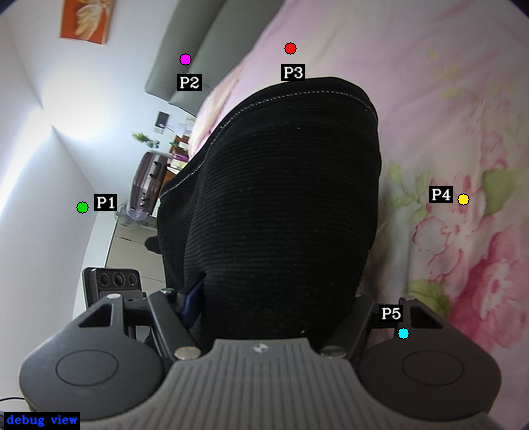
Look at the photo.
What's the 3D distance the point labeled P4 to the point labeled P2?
~147.2 cm.
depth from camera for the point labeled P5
~6.2 cm.
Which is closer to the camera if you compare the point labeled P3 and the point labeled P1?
The point labeled P3.
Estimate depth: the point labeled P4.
~13.8 cm.
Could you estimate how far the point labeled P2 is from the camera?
~112.9 cm.
